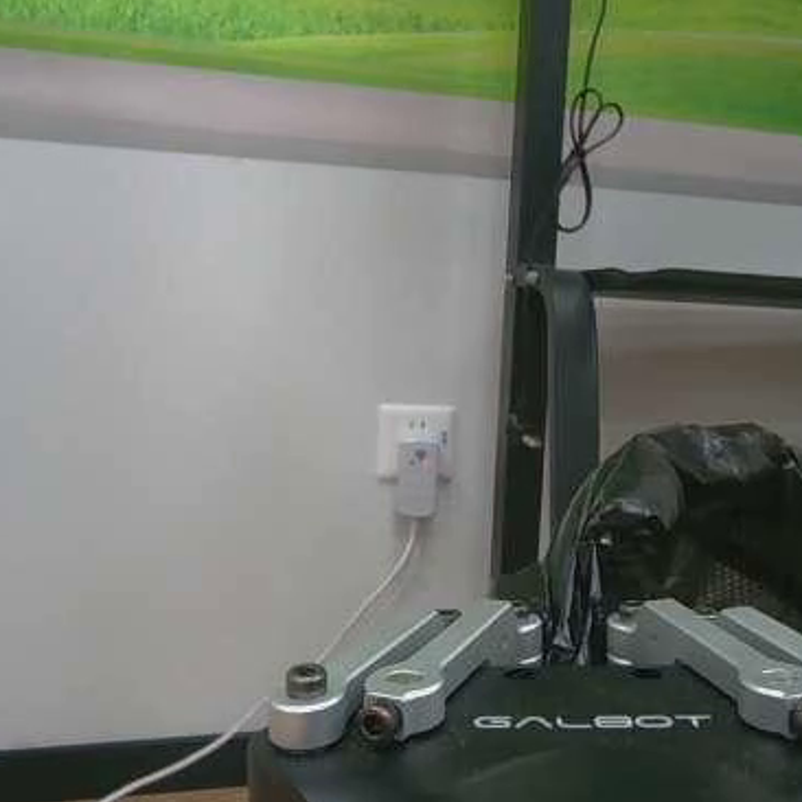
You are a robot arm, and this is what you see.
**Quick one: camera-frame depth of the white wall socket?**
0.957 m

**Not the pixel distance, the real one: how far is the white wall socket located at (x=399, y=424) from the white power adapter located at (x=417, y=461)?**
0.048 m

